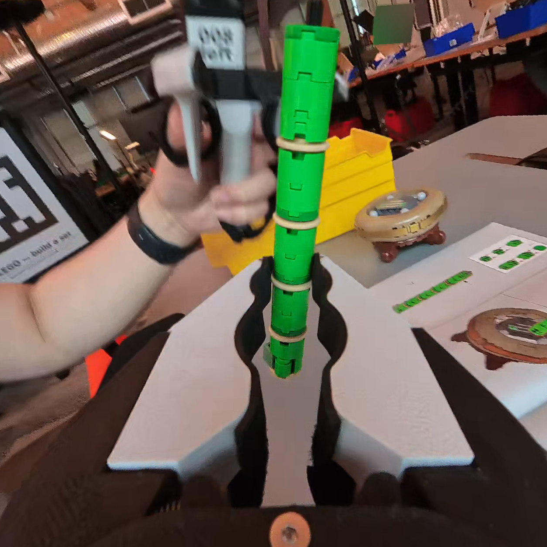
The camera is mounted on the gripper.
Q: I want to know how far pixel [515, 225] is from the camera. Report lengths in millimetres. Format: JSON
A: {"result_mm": 356}
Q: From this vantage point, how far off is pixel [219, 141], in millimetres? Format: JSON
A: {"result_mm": 264}
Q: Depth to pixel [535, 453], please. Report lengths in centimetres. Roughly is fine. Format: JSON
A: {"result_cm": 6}
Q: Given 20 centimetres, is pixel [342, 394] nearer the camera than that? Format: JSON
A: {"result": true}
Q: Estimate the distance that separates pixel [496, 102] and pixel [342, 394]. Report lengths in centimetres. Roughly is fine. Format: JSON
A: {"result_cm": 365}
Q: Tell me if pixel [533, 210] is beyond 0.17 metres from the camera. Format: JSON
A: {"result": true}
